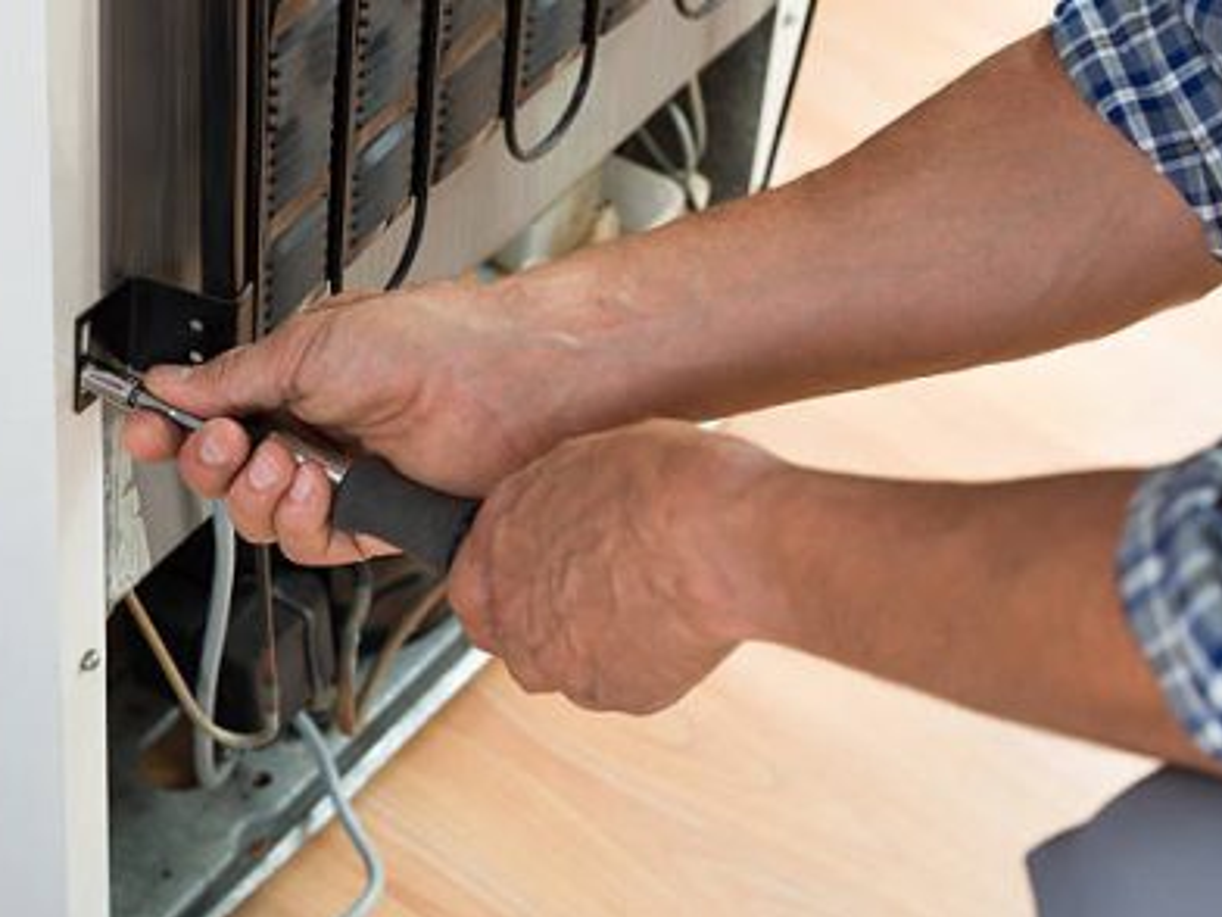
Query: Identify the one closer to the camera: the metal bracket at 154,329 or the gray cable at 213,653.
Result: The metal bracket.
Query: What's the spatial distance between the spot at pixel 547,531 and the screwdriver at 347,475? (Unit: cm) Don't use digits.
Result: Ten centimetres.
Query: Which is nearer to us in this shot, the screwdriver at 347,475 or the spot at pixel 313,637?
Result: The screwdriver at 347,475.
Query: If you stretched a string from the metal bracket at 154,329 straight to the gray cable at 213,653, how long would it be? (Unit: cm) Don't use digits.
Result: Thirty-two centimetres.
Query: Relative to the camera, is the spot at pixel 547,531 nearer than the spot at pixel 1045,778? (Y/N)
Result: Y.
Query: Please determine how far apart the spot at pixel 1045,778 and the spot at pixel 992,394 are. (Unit: cm) Don't use digits.
Result: Thirty-four centimetres.
Query: Quick one: depth of the spot at pixel 992,394? (Unit: cm) Don't use digits.
Result: Two hundred twenty-nine centimetres.
